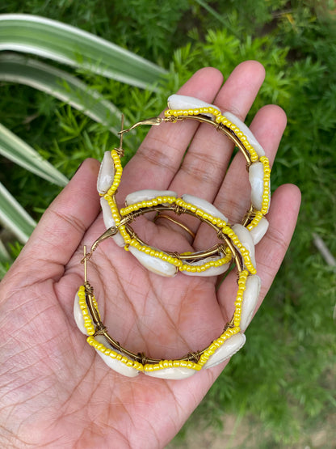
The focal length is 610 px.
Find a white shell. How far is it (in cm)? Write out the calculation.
Location: (249, 300)
Endpoints: (242, 331), (255, 274)
Size in pixels = √((255 - 242)² + (331 - 274)²) = 58 px
Actual size ≈ 2.2 cm
Distance = focal length × actual size / size in pixels = 610 × 2.2 / 58 = 23.1 cm
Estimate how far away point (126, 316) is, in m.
0.239
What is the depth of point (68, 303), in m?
0.231
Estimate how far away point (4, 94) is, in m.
0.316
